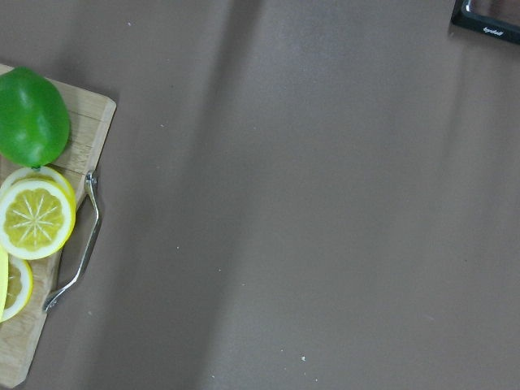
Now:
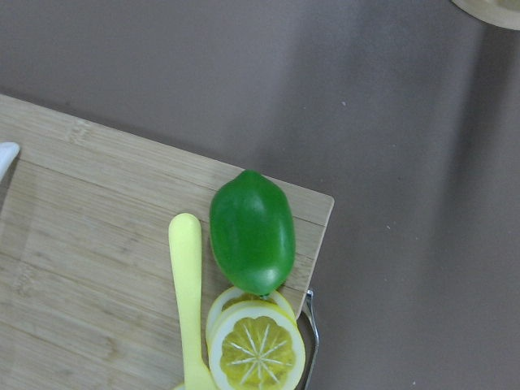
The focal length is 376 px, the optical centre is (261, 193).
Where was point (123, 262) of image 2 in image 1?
out of view
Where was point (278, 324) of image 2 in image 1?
[51, 194]
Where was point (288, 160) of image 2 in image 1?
[81, 71]
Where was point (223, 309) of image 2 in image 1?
[10, 186]
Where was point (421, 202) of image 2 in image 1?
[188, 106]
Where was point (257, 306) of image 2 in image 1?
[35, 181]
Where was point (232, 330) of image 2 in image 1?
[14, 200]
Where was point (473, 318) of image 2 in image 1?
[224, 196]
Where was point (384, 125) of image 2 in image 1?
[161, 43]
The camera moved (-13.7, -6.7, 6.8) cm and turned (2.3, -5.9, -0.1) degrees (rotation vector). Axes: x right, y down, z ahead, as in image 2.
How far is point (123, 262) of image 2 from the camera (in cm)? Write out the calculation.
In image 1: out of view, so can't triangulate
Depth by eye ≈ 25.6 cm
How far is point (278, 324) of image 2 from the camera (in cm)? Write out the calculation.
In image 1: (51, 194)
Lens distortion: small
Corrected for the turn = (51, 194) rotated by (-2.3, 5.9, 0.1) degrees = (99, 208)
Disparity in x = 99 − 278 = -179 px
Pixels from centre = 99 − 261 = -162 px
Depth = (focal length × move right − pixels from centre × move ahead) ÷ disparity = (376 × (-13.7) − (-162) × 6.8) ÷ (-179) = (-5151.2 − (-1101.6)) ÷ (-179) = -4049.6 ÷ (-179) = 22.6 cm
